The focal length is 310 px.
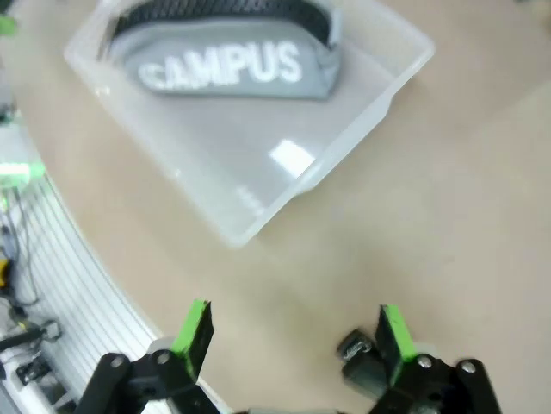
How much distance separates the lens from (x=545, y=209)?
0.231 m

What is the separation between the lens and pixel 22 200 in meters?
0.550

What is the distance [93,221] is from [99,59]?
0.641ft

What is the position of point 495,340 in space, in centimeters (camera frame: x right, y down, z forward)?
(22.2, 12.8, 24.4)

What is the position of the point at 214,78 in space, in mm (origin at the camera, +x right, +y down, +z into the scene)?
(-57, -124, 267)

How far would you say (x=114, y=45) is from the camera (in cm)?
23.8

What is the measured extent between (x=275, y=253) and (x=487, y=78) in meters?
0.278

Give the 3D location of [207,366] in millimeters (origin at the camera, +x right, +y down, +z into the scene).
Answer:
(-77, 170, 316)

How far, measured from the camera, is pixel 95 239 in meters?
0.345

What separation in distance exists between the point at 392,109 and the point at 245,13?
15.6 cm

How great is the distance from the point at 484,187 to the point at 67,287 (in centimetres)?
71.7

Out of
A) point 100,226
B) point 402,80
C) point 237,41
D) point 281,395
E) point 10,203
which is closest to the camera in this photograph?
point 402,80

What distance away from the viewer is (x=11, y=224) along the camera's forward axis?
57.1 cm

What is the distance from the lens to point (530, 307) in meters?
0.235

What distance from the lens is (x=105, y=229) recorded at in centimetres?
34.1

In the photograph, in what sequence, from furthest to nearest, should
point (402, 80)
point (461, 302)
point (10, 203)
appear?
point (10, 203) → point (461, 302) → point (402, 80)

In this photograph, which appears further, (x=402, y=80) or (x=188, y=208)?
(x=188, y=208)

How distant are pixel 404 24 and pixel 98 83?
28.8cm

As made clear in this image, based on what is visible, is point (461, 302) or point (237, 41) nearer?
point (237, 41)

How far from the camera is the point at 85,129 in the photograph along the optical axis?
1.133ft

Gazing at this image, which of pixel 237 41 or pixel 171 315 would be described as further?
pixel 171 315

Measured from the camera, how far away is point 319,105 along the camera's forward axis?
0.279 meters

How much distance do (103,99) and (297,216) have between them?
220 millimetres
